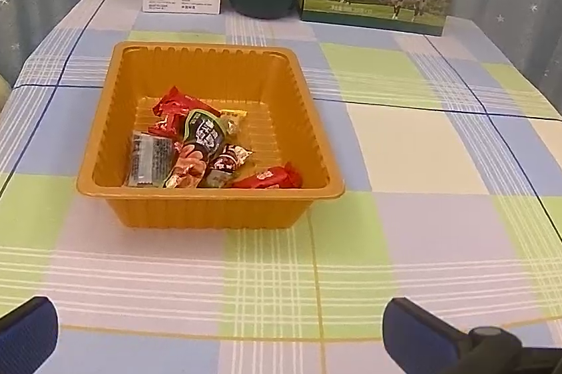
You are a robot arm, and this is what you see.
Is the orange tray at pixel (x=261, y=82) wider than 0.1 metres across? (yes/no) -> yes
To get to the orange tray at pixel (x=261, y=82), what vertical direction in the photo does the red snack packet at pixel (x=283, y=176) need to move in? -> up
